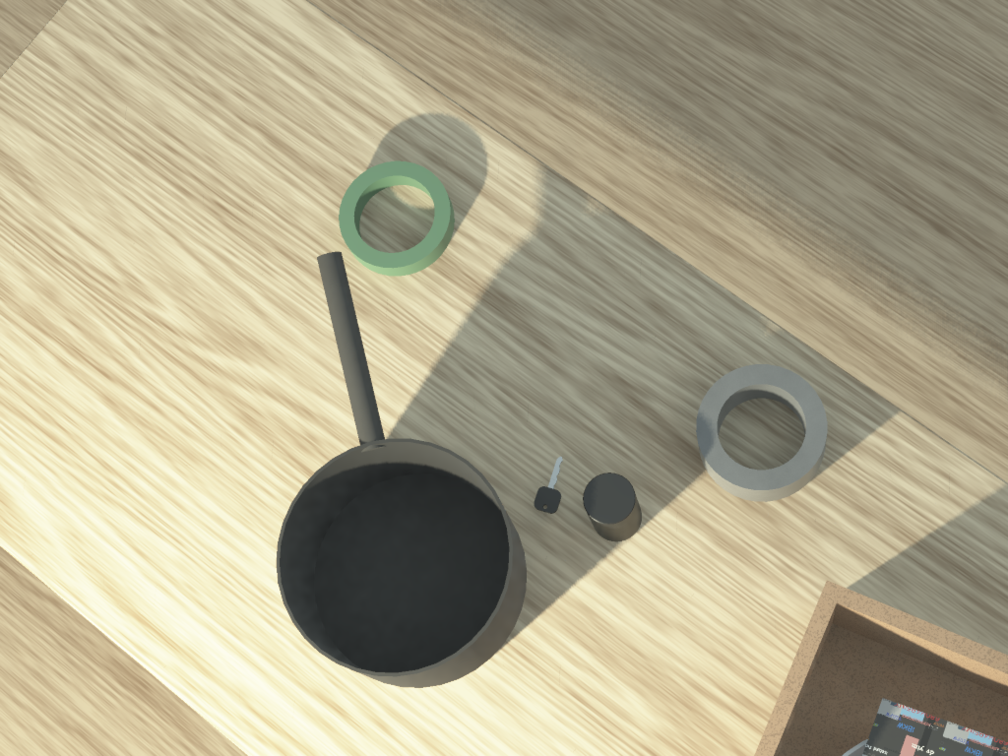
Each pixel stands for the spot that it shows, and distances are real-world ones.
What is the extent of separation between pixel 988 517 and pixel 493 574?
0.431m

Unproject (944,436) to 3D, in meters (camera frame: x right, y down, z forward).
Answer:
(0.576, 0.077, 2.451)

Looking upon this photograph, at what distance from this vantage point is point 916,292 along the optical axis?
250.8 centimetres

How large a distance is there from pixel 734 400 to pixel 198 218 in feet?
1.778

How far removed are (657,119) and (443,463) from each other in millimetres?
1121

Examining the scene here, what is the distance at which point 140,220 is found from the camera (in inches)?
70.66

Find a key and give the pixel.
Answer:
[549,492]

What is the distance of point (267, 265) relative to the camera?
5.788 ft

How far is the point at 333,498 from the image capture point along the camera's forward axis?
1649 mm

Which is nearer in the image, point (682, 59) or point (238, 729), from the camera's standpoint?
point (238, 729)

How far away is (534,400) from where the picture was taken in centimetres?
169.3

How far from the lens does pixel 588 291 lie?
1.714 metres

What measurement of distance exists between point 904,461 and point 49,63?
0.912 meters

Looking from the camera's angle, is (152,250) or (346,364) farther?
(152,250)

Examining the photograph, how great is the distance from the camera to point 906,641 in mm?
1520

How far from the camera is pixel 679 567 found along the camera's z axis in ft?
5.364

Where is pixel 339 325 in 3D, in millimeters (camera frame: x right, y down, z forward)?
(-140, -45, 1596)

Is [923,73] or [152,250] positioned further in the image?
[923,73]
